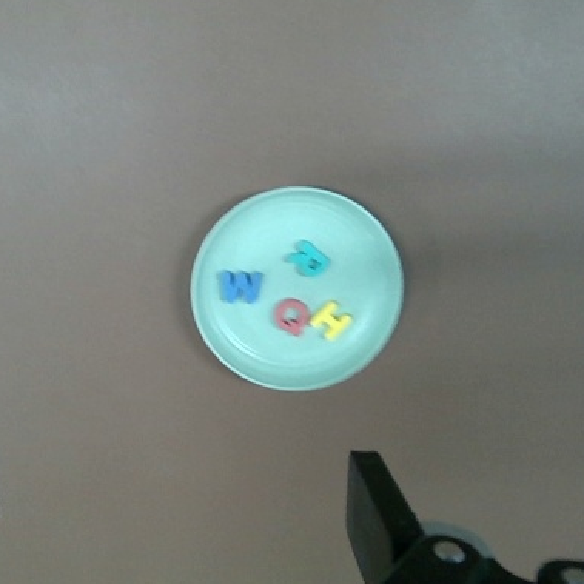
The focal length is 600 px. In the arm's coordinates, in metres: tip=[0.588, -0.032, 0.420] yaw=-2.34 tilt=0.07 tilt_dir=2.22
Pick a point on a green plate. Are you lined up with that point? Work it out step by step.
Green plate: pixel (361, 233)
Going straight down, the gripper lands at: (205, 251)
Error right in the picture ≈ 0.150 m
Error up in the picture ≈ 0.013 m
Picture right, in the arm's axes = (cos(yaw), sin(yaw)) = (cos(-2.34), sin(-2.34)) = (-0.696, -0.718)
Picture up, in the arm's axes = (-sin(yaw), cos(yaw)) = (0.718, -0.696)
Move = error right × picture right + error up × picture up = 0.150 × (-0.696, -0.718) + 0.013 × (0.718, -0.696) = (-0.095, -0.117) m
New position = tip + move = (0.588, -0.032) + (-0.095, -0.117) = (0.493, -0.149) m
Distance to move = √((-0.095)² + (-0.117)²) = 0.151 m
Lined up (within 0.02 m)? 0.151 ≥ 0.02, so no
